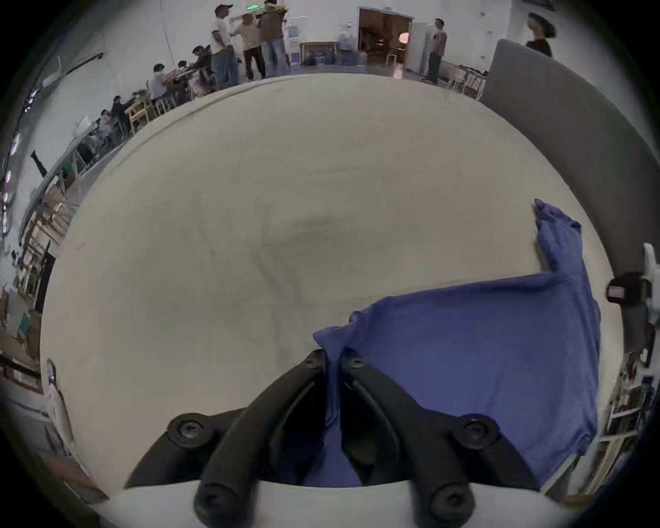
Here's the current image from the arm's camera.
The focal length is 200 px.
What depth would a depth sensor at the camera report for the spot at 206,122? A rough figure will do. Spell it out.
thirty-eight centimetres
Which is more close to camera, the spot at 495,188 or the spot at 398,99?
the spot at 495,188
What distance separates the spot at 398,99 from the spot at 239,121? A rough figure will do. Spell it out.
forty-seven centimetres
